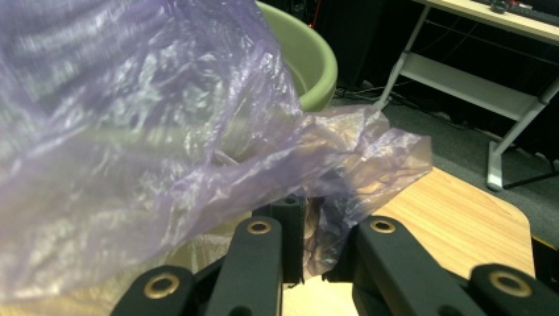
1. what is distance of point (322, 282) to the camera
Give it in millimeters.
275 mm
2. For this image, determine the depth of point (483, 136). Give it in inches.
75.7 in
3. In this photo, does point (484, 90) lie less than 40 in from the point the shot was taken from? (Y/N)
N
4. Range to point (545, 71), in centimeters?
155.7 cm
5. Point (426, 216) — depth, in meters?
0.369 m
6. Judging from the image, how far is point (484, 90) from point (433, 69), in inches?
12.2 in
